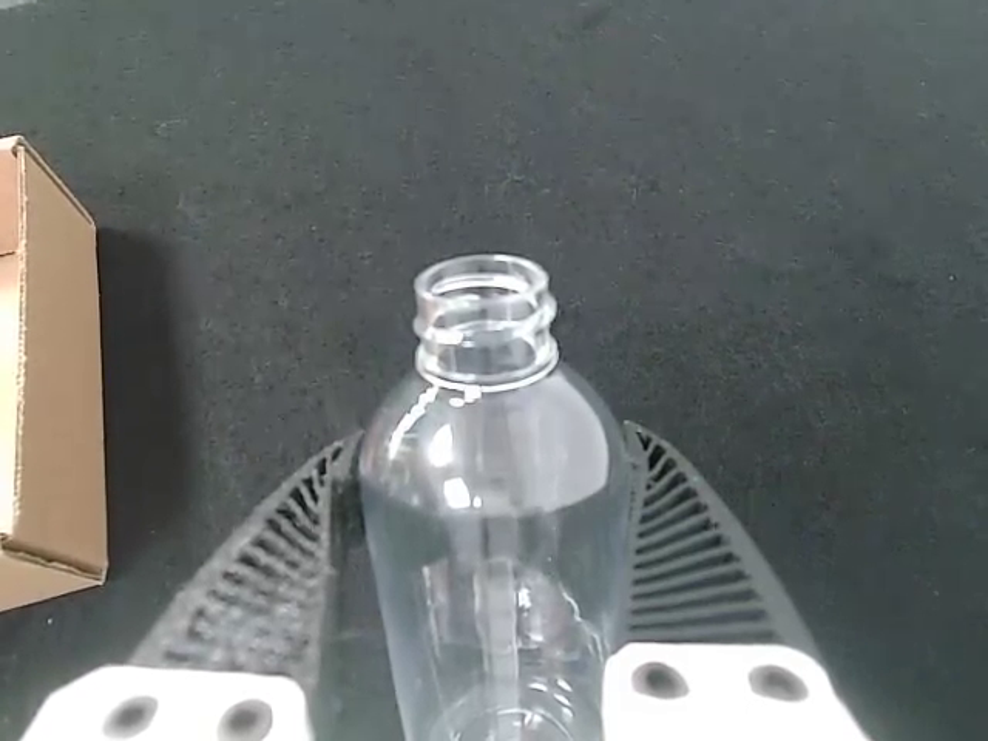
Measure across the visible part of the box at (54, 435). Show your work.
Actual span ≈ 15.6 cm
Opposite edges: (54, 173), (54, 596)
Span in pixels = 596 − 173 = 423 px
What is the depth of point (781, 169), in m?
0.280
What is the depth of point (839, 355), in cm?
24.3
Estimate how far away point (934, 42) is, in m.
0.302
